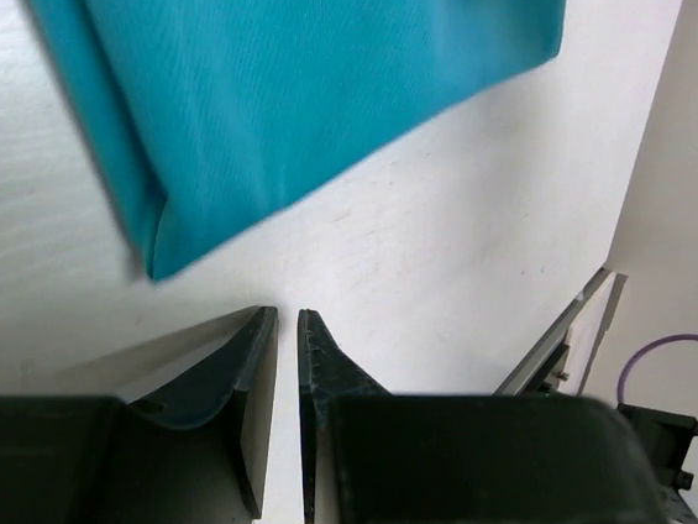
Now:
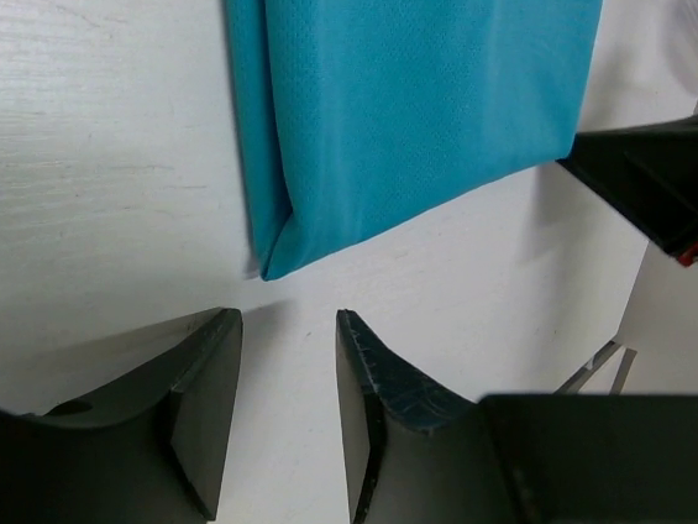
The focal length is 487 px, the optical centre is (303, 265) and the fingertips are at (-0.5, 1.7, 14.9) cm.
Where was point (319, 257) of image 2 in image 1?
[227, 237]
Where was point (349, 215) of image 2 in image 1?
[262, 177]
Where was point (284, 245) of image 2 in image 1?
[167, 234]
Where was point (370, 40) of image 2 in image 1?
out of view
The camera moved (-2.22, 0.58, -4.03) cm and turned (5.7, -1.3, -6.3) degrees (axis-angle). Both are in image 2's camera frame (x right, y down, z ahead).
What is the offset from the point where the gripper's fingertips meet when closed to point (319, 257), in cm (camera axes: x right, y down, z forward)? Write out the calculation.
In image 1: (227, 237)
Lens distortion: small
Corrected for the turn = (227, 237) rotated by (-5.7, 1.3, 6.3) degrees = (239, 278)
Parallax in x = 239 - 319 = -80 px
Pixels from centre = 239 - 303 = -64 px
Depth = (focal length * move right - pixels from centre * move ahead) / parallax = (487 * (-2.22) - (-64) * (-4.03)) / (-80) = (-1081.14 - 257.92) / (-80) = -1339.06 / (-80) = 16.7 cm
Right of the camera = (x - centre x) * depth / focal length = (319 - 303) * 16.7 / 487 = 0.5 cm
Down from the camera = (y - centre y) * depth / focal length = (257 - 265) * 16.7 / 487 = -0.3 cm
From the fingertips = (right, down, depth) - fingertips = (0.5, -0.3, 16.7) - (-0.5, 1.7, 14.9) = (1.0, -2.0, 1.8) cm
Between the fingers? no
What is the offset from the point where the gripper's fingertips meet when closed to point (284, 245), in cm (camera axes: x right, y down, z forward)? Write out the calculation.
In image 1: (167, 234)
Lens distortion: small
Corrected for the turn = (167, 234) rotated by (-5.7, 1.3, 6.3) degrees = (181, 268)
Parallax in x = 181 - 284 = -103 px
Pixels from centre = 181 - 303 = -122 px
Depth = (focal length * move right - pixels from centre * move ahead) / parallax = (487 * (-2.22) - (-122) * (-4.03)) / (-103) = (-1081.14 - 491.66) / (-103) = -1572.8 / (-103) = 15.3 cm
Right of the camera = (x - centre x) * depth / focal length = (284 - 303) * 15.3 / 487 = -0.6 cm
Down from the camera = (y - centre y) * depth / focal length = (245 - 265) * 15.3 / 487 = -0.6 cm
From the fingertips = (right, down, depth) - fingertips = (-0.6, -0.6, 15.3) - (-0.5, 1.7, 14.9) = (-0.1, -2.3, 0.4) cm
Between the fingers? no
